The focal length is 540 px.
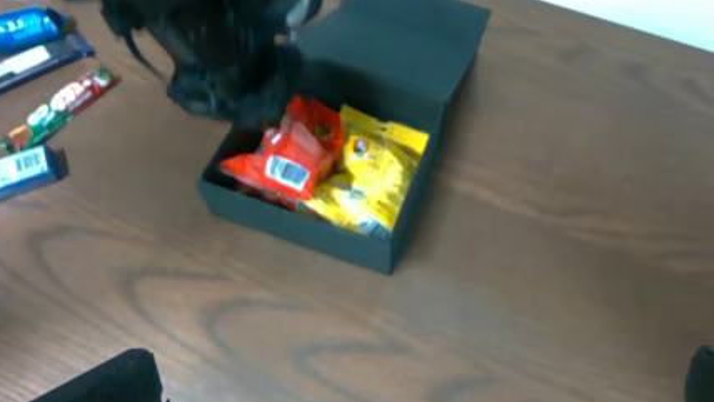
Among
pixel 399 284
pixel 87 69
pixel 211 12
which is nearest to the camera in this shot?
pixel 211 12

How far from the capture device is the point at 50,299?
564 millimetres

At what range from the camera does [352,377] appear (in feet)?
1.693

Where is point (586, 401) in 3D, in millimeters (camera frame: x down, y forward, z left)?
(190, 494, -218)

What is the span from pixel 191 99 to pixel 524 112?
0.401 meters

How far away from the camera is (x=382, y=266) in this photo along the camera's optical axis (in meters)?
0.546

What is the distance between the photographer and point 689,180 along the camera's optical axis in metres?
0.603

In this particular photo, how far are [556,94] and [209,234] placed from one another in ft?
1.479

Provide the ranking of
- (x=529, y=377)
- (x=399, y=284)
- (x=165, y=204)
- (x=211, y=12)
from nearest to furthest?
1. (x=211, y=12)
2. (x=529, y=377)
3. (x=399, y=284)
4. (x=165, y=204)

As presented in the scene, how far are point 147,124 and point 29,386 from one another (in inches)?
11.68

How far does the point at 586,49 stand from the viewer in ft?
2.309

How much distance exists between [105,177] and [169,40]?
307 millimetres

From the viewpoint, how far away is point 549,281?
21.74 inches

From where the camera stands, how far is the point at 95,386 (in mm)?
86

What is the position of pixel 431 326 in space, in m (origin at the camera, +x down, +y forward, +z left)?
(0.124, 0.536, -0.075)

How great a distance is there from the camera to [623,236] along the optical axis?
0.573 m

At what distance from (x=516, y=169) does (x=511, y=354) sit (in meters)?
0.215

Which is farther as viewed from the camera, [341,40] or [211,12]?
[341,40]

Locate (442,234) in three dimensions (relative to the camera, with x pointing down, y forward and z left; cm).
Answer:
(3.6, 58.2, -9.5)

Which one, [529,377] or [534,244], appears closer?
[529,377]

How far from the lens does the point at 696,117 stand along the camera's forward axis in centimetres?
64.6

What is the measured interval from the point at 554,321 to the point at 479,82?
0.314m

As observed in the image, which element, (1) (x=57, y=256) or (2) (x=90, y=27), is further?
(2) (x=90, y=27)
